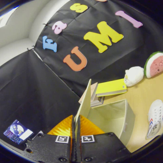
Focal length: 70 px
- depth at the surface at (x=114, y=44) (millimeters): 633
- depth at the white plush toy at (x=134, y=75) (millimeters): 454
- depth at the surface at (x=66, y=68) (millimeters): 1086
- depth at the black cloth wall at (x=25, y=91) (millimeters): 809
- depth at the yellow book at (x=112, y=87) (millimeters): 595
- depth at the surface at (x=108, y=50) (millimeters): 696
